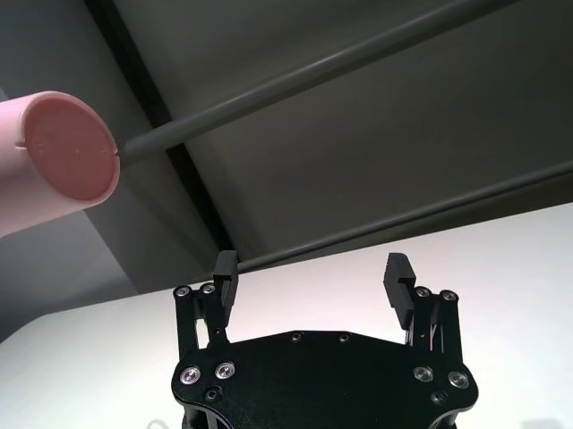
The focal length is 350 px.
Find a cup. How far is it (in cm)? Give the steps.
Location: (54, 170)
Endpoints: (60, 92), (60, 216)
Size in the image = 216 - 92 = 124 px
Physical size ≈ 5.6 cm
Depth = focal length · physical size / size in the image = 350 · 5.6 / 124 = 15.8 cm
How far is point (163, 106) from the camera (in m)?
0.977
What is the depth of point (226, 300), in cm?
14.9
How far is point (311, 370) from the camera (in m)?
0.106
